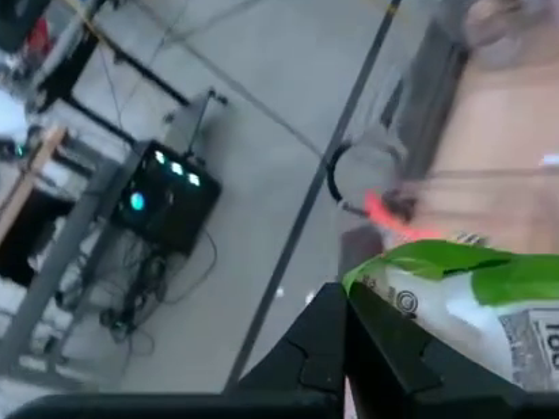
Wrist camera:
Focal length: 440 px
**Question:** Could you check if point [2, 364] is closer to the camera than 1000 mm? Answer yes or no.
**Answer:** no

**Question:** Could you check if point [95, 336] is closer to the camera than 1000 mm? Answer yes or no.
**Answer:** no

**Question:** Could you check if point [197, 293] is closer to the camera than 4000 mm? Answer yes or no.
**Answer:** yes

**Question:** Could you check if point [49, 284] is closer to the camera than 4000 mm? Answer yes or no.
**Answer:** yes

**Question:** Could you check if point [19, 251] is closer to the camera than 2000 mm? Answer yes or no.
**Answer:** no

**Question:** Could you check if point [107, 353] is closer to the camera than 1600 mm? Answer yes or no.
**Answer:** no

